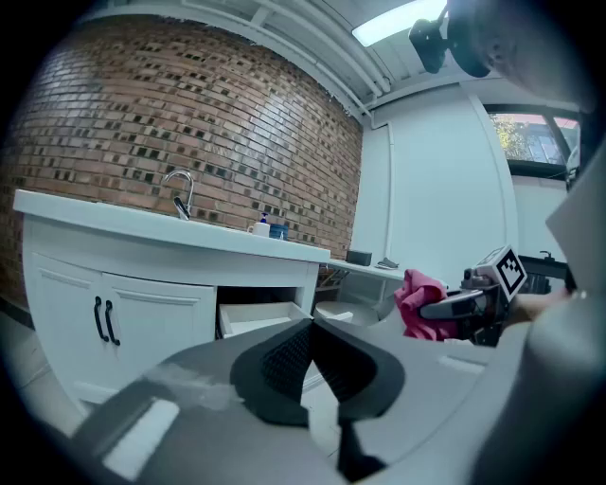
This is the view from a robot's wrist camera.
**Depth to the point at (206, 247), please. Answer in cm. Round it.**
28cm

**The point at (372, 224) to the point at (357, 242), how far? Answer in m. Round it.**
0.22m

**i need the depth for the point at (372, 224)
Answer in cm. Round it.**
126cm

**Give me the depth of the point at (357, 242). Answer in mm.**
1360mm

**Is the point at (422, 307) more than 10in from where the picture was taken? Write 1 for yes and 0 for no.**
0

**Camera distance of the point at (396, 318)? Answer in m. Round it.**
0.60m

